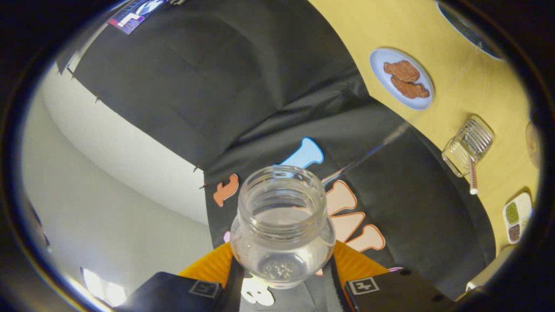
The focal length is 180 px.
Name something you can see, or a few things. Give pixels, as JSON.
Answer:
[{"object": "yellow table", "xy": [367, 17]}, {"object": "bottle", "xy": [281, 225]}, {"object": "cup", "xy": [467, 146]}]

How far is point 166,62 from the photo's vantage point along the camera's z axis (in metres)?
0.526

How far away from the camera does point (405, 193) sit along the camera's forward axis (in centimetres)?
49.2

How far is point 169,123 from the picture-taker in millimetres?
850

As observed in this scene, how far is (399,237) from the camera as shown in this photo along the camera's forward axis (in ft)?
1.418

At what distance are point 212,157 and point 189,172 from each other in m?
0.334

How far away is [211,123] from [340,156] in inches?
28.86

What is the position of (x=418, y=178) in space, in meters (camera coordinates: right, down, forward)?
(0.500, 0.079, 0.480)

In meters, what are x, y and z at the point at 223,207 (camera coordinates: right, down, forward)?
(-0.370, 0.395, 1.125)

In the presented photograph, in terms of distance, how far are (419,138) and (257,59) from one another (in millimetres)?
782

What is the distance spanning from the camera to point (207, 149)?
117.8 centimetres

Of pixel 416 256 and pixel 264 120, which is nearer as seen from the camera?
pixel 416 256

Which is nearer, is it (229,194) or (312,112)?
(312,112)

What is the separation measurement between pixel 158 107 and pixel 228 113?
39.7 centimetres

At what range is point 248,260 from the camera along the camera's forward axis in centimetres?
9.0

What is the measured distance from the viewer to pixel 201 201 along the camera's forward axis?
5.512 ft

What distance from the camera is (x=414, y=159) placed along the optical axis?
1.695 feet

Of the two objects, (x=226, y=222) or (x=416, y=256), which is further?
(x=226, y=222)
